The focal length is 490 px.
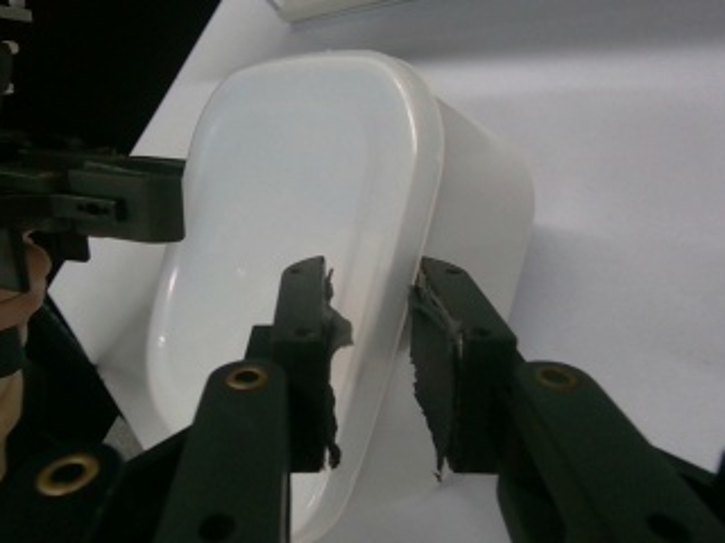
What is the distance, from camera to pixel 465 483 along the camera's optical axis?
157 millimetres

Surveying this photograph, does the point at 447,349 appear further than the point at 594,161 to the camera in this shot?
No

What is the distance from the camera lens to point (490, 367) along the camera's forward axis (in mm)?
73

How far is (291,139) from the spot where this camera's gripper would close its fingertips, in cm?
6.3

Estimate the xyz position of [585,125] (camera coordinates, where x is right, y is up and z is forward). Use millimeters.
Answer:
(79, 52, 181)

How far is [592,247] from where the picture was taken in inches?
6.39

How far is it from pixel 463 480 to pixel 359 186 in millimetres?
101

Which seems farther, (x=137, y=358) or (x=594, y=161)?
(x=137, y=358)

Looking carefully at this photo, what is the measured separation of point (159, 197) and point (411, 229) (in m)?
0.11

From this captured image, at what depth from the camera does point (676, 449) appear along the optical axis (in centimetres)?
12.9

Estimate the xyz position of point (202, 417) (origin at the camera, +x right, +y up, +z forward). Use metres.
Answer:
(-0.020, -0.018, 0.059)

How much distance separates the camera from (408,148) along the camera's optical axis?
0.10m

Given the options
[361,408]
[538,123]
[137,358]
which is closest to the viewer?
[361,408]

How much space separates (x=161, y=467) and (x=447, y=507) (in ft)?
0.40

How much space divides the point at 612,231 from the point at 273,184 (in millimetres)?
109

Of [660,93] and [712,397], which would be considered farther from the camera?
[660,93]

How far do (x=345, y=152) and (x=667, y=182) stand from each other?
103mm

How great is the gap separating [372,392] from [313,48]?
0.957ft

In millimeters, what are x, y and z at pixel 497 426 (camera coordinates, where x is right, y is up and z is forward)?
(19, -23, 73)

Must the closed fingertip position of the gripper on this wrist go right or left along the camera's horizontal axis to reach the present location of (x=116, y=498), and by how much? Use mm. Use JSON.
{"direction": "left", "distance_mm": 27}

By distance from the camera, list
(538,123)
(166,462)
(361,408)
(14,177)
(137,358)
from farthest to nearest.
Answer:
(137,358)
(538,123)
(14,177)
(361,408)
(166,462)

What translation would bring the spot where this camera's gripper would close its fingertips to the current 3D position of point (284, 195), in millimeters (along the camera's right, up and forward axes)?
(-25, 30, 38)

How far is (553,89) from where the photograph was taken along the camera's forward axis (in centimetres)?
19.6

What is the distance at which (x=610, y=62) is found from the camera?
0.18 m

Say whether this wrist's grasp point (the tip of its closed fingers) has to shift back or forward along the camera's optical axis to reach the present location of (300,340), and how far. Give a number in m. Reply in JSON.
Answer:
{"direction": "back", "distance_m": 0.040}

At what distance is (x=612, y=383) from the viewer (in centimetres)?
14.3

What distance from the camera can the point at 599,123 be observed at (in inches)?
7.00
